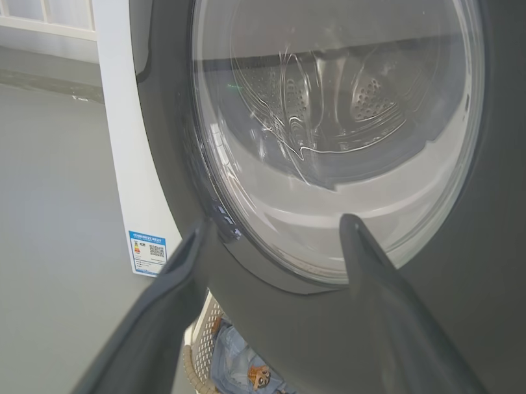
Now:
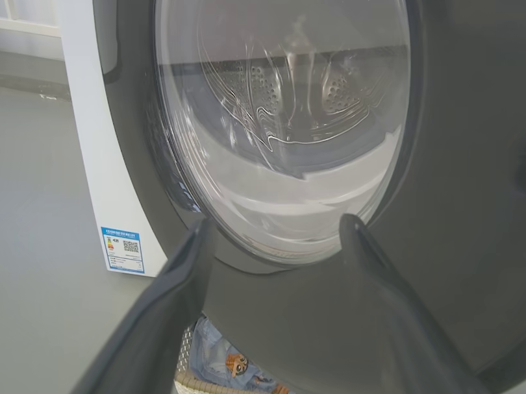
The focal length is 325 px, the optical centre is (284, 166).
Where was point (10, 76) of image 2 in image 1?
[44, 78]
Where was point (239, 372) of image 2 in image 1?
[261, 385]
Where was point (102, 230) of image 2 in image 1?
[130, 233]
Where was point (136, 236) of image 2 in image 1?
[162, 241]
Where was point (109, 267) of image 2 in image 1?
[134, 270]
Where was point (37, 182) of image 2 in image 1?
[67, 182]
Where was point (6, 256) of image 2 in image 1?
[35, 253]
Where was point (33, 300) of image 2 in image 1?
[59, 299]
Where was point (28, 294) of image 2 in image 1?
[55, 293]
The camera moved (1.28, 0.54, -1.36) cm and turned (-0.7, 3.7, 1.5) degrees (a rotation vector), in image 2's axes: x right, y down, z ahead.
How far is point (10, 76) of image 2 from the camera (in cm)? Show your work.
Match in image 1: (44, 78)
Lens distortion: too large to triangulate
Depth ≈ 114.6 cm
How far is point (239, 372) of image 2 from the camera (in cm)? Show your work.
Match in image 1: (261, 385)
Lens distortion: small
Without the rotation = (261, 385) rotated by (0.7, -3.7, -1.5) degrees = (246, 381)
Disparity in y = 381 - 372 = 9 px, too small to triangulate
Depth ≈ 46.1 cm
